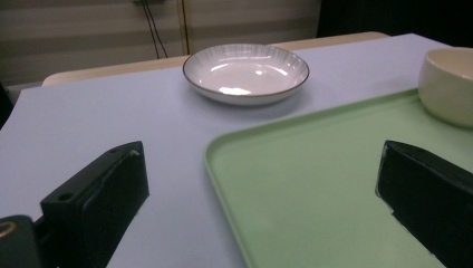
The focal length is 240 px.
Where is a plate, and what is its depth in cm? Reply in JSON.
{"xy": [245, 69], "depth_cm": 40.1}
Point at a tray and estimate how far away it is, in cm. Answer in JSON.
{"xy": [312, 179], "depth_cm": 22.8}
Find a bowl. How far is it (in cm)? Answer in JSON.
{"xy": [449, 84], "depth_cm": 26.9}
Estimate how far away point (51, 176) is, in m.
0.229
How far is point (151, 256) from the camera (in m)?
0.175
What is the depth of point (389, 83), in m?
0.388
